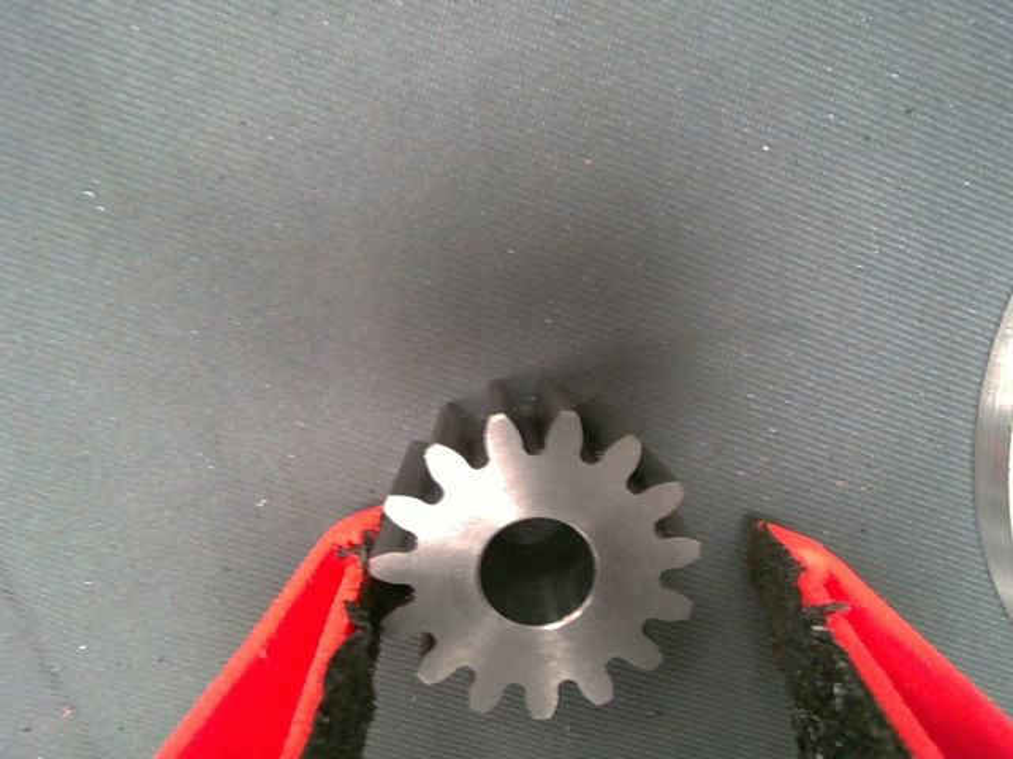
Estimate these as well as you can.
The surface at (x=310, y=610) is 1 inch above the table.
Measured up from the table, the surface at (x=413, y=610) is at 1 inch.
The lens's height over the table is 4 inches.
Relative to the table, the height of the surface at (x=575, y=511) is 1 inch.
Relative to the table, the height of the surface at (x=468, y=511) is 1 inch.
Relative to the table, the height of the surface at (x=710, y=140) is 0 inches.
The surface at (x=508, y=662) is 1 inch above the table.
